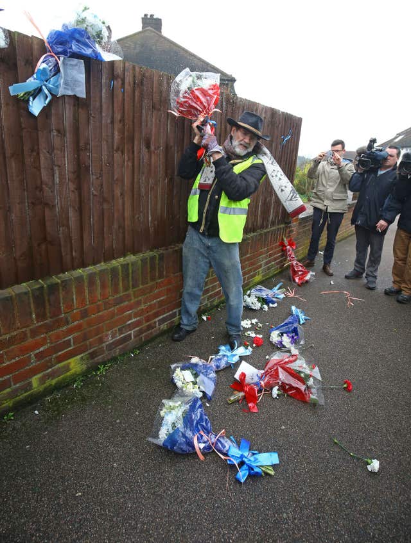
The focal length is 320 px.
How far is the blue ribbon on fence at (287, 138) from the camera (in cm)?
461.7
